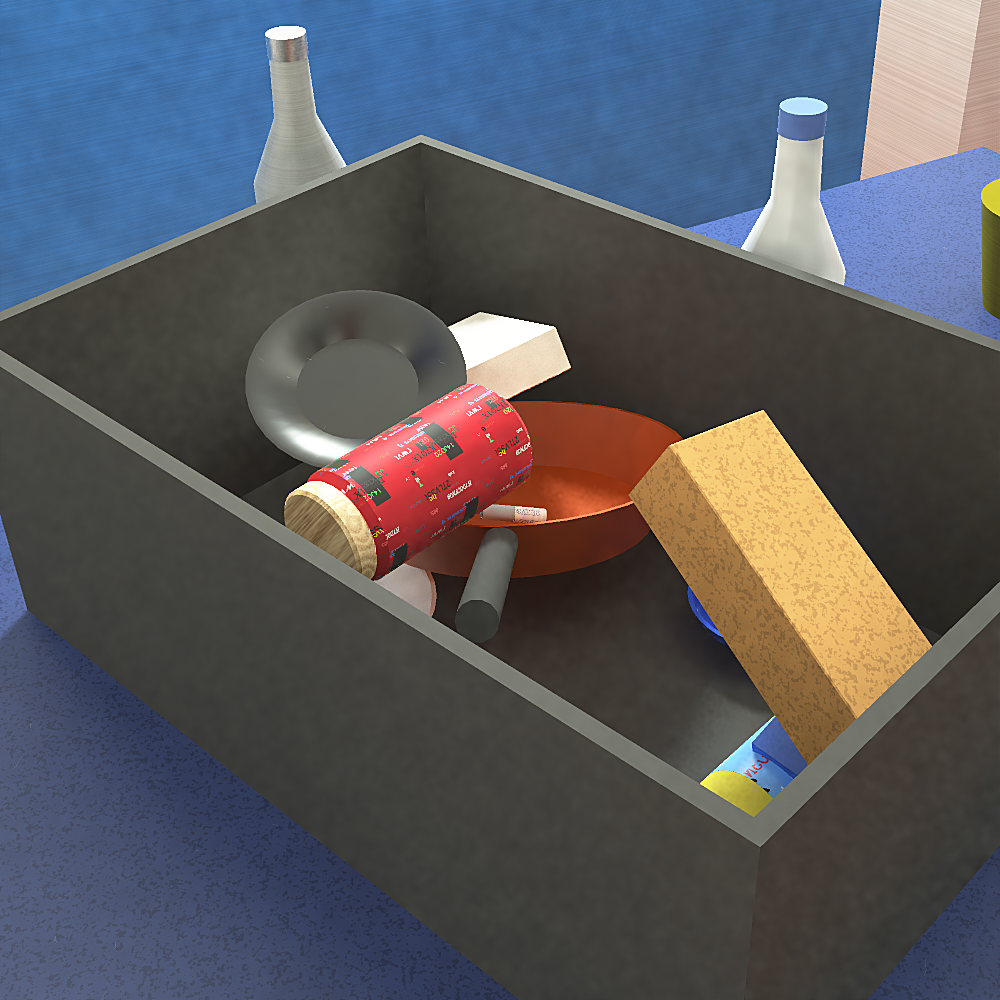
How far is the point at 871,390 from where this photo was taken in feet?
3.042

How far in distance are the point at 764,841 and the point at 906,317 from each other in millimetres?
423

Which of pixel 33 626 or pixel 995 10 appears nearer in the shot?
pixel 33 626

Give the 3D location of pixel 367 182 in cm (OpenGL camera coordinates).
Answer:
(-9.8, 23.5, -109.8)

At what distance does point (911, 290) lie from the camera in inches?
53.78

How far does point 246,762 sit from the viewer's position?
0.880m

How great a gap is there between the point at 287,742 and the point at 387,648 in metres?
0.159

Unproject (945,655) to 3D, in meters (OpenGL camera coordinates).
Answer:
(0.193, -0.068, -0.645)

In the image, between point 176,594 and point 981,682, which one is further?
point 176,594

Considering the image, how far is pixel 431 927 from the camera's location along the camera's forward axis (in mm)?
803

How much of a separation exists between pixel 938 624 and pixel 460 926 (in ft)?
1.291

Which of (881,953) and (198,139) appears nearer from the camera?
(881,953)

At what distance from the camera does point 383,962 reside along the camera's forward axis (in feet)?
2.586

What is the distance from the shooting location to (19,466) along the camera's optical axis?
922mm

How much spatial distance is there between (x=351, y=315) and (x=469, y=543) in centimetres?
18.7

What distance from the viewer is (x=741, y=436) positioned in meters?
0.801

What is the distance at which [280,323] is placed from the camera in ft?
3.186
